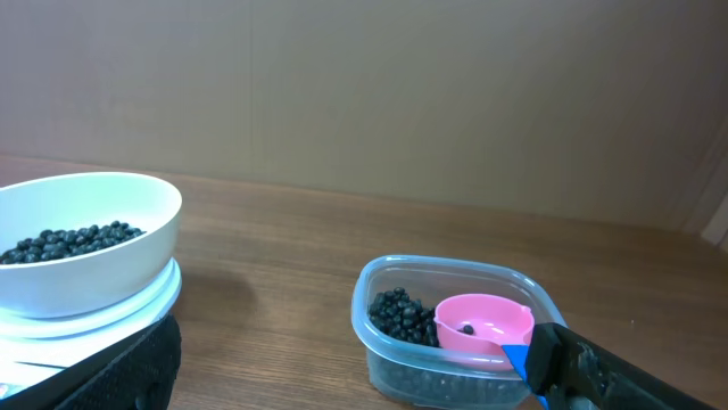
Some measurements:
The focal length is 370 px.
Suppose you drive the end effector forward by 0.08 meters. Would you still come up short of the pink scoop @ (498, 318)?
yes
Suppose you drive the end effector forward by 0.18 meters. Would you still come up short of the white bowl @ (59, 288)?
no
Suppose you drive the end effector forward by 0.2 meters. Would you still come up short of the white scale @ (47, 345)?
no
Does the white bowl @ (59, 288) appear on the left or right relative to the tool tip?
left
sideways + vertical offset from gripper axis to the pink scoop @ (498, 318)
right: 117 millimeters and down: 148 millimeters
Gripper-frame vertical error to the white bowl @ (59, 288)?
down: 87 millimeters
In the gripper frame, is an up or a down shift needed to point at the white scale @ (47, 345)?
down
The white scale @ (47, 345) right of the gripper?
no
